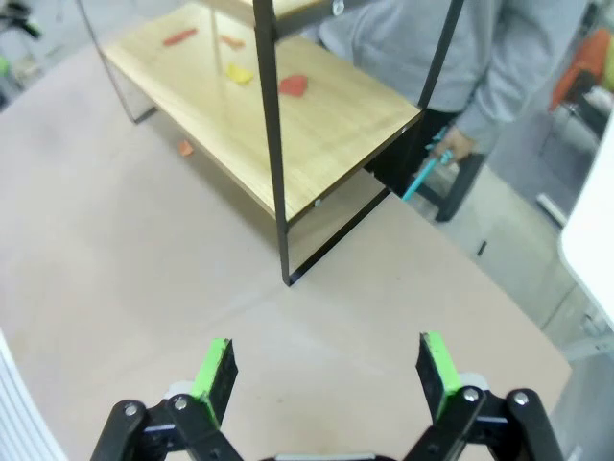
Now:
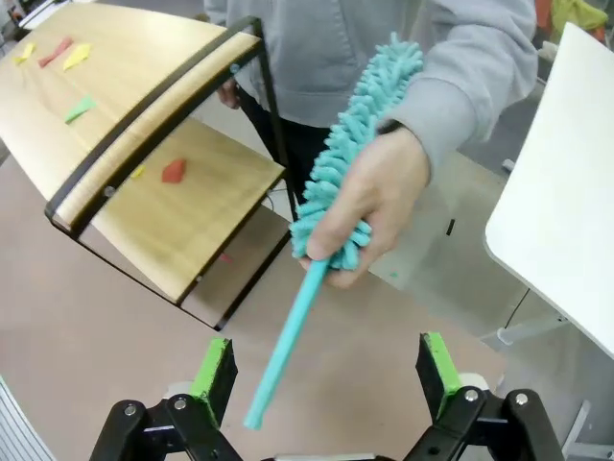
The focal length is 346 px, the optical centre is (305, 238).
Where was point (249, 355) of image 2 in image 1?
[322, 320]
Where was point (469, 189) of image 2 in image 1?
[504, 215]
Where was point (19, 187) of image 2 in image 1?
[62, 96]
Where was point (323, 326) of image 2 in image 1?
[409, 300]
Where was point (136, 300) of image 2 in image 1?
[189, 234]
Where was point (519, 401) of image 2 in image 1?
on the gripper
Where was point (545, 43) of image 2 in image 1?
[597, 90]
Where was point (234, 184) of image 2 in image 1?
[366, 113]
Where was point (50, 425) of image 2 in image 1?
[40, 369]
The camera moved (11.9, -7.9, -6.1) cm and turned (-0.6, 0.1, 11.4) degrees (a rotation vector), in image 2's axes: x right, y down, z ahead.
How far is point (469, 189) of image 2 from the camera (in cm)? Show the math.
Same point in image 1: (504, 215)
Lens distortion: too large to triangulate
Estimated depth ≈ 154.8 cm
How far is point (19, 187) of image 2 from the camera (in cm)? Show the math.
Same point in image 1: (62, 96)
Lens distortion: too large to triangulate
Estimated depth ≈ 62.8 cm
